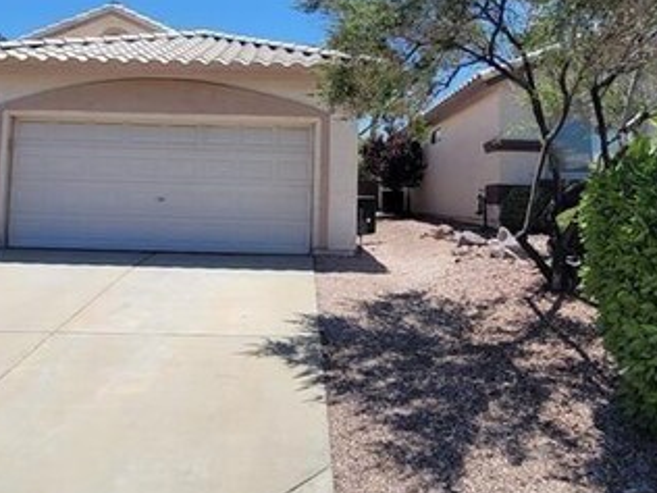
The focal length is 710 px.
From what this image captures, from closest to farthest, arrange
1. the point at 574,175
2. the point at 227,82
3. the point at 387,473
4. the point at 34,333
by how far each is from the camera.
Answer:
the point at 387,473 < the point at 34,333 < the point at 227,82 < the point at 574,175

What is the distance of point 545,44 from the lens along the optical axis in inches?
296

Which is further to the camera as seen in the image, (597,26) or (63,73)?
(63,73)

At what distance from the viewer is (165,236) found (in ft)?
40.5

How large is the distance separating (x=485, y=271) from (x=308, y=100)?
440 cm

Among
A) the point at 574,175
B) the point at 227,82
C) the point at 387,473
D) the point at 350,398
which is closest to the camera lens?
the point at 387,473

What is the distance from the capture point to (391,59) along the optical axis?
7.93 meters

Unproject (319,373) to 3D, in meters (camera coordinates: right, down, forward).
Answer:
(-0.09, 1.07, 6.27)

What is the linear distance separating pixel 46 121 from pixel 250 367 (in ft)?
26.7

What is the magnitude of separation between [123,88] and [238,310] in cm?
574

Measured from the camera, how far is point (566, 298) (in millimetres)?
8025

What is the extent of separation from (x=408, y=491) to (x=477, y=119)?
48.4 ft

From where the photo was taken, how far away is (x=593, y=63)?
6.60 m

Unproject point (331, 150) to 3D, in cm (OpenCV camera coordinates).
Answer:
(5, -168, 1219)

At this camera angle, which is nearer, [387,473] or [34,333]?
[387,473]

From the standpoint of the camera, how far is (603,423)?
528 centimetres

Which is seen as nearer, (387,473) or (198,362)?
(387,473)

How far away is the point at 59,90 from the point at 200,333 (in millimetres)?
6969

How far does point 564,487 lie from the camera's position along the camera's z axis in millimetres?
4491

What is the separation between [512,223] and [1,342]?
445 inches

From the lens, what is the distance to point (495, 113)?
16342 mm

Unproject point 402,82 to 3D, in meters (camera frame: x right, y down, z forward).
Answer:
(0.87, -1.95, 8.22)

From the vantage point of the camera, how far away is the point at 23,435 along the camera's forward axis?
496cm
